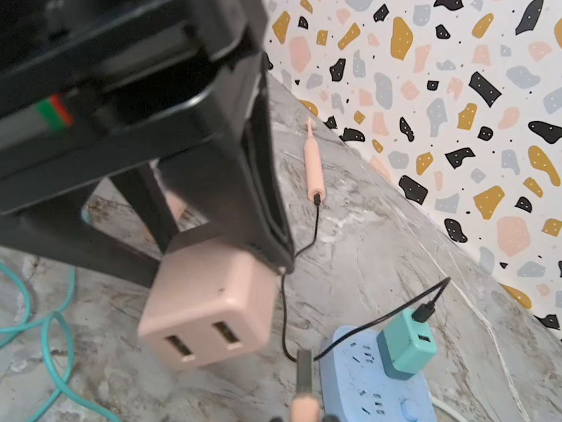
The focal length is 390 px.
- Width of the teal adapter at (x=407, y=347) please. Use meters.
- Around 0.053 m, I'd say.
- As seen in the photo, which lies farther from the camera: the pink adapter at (x=211, y=299) or the teal adapter at (x=407, y=347)?
- I think the teal adapter.
- Distance from the teal adapter at (x=407, y=347) to the pink adapter at (x=211, y=299)? Use meters.
- It comes to 0.246 m.
